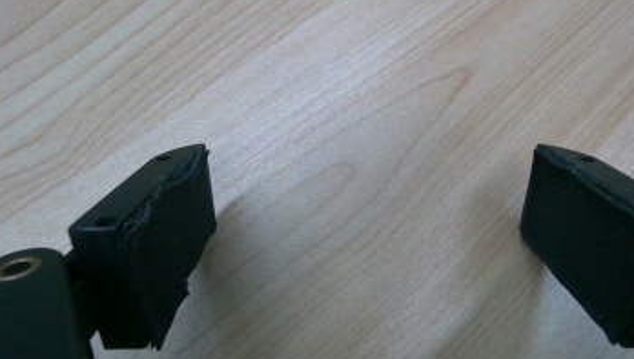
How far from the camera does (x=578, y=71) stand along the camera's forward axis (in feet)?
0.39

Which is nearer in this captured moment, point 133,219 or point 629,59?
point 133,219

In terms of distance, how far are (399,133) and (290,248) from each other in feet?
0.15

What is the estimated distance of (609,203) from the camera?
0.06 metres

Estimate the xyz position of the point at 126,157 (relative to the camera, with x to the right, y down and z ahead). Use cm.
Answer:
(-5.3, -0.6, 11.3)

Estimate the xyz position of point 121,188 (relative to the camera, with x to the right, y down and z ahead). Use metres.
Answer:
(-0.036, 0.002, 0.075)

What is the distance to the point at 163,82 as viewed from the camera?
12.3 cm

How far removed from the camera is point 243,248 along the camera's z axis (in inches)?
3.98

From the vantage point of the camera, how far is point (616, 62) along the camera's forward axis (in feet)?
0.39

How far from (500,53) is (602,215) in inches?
2.87

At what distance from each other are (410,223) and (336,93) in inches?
1.76

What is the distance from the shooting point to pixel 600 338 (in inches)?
3.45

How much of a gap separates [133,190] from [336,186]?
0.05 meters

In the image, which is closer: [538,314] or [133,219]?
[133,219]

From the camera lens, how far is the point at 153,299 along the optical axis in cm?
6.9

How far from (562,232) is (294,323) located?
0.202 ft

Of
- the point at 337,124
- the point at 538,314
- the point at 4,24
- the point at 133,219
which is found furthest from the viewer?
the point at 4,24

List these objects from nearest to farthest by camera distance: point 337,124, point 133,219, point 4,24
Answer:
point 133,219
point 337,124
point 4,24

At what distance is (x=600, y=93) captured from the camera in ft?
0.37

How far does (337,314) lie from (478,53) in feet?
0.29

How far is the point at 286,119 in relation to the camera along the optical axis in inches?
4.55

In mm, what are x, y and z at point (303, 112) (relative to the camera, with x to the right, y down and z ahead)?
(-4, -20, 117)

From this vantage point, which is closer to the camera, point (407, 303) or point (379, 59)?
point (407, 303)
